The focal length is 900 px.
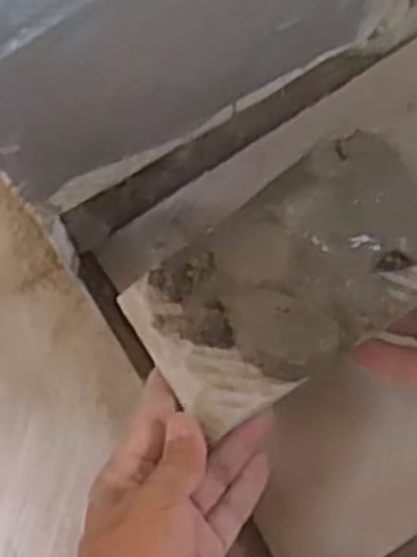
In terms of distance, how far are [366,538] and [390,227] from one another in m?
0.189

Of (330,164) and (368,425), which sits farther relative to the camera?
(368,425)

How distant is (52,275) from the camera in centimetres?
53.5

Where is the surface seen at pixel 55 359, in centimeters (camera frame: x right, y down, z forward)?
(-8.8, 4.7, 52.3)

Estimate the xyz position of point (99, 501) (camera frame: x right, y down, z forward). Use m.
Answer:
(-0.052, 0.107, 0.429)

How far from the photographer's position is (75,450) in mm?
510

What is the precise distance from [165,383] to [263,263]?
0.098 meters

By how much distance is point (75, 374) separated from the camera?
1.706 ft

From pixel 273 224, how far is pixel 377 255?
0.222ft

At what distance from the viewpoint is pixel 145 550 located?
1.289ft

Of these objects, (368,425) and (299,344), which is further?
(368,425)

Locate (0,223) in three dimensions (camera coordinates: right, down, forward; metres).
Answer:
(-0.120, -0.031, 0.537)

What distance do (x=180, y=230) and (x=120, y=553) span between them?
8.13 inches

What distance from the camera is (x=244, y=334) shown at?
17.27 inches

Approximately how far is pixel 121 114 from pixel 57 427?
216 mm

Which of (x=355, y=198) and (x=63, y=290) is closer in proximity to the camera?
(x=355, y=198)

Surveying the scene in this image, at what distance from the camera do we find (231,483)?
465mm

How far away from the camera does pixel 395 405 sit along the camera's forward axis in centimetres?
51.5

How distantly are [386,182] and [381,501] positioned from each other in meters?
0.188

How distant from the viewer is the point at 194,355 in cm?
46.9

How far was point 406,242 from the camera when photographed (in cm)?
44.9
